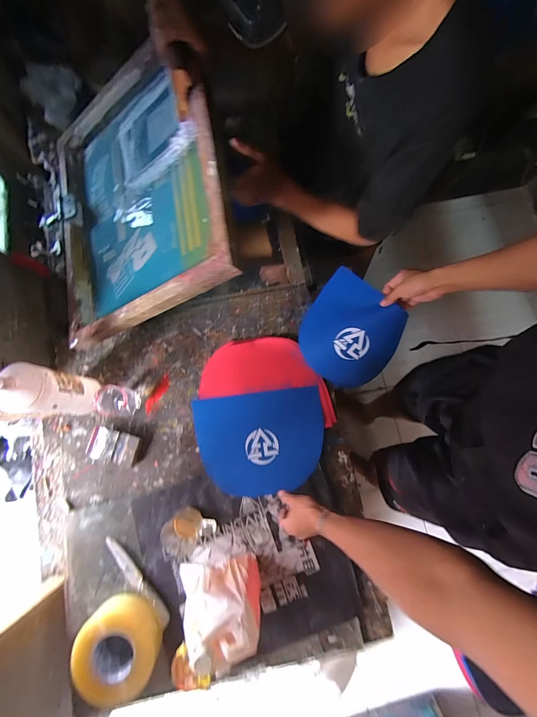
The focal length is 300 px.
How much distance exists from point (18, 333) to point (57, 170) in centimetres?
42.5

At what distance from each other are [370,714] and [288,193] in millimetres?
1736

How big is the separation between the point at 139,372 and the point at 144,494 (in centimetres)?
27.6

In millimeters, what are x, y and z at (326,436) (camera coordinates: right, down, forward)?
(134, 180, 692)

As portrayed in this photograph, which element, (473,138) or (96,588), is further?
(473,138)

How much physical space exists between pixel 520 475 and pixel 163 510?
0.642 meters

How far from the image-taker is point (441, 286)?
1.783 feet

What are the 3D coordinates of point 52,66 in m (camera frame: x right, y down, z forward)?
(-0.609, -0.822, 0.834)

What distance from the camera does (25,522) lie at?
3.918 feet

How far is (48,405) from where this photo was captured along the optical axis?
554 millimetres

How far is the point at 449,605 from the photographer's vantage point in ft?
0.851

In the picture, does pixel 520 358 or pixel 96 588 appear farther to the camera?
pixel 96 588

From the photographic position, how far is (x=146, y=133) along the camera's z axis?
0.646 metres

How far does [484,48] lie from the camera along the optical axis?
0.926m

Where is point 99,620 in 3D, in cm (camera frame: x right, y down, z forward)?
(-32.2, 49.9, 57.2)

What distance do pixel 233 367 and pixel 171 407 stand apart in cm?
17.2

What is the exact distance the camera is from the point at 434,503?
0.535 metres

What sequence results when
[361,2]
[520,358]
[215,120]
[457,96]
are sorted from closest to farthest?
[520,358] < [361,2] < [215,120] < [457,96]

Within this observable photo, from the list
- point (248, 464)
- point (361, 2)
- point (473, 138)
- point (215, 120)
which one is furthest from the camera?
point (473, 138)

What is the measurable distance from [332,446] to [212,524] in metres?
0.303

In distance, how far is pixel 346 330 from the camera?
2.267ft

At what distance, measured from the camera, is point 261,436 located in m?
0.688

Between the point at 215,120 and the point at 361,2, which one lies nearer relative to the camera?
the point at 361,2
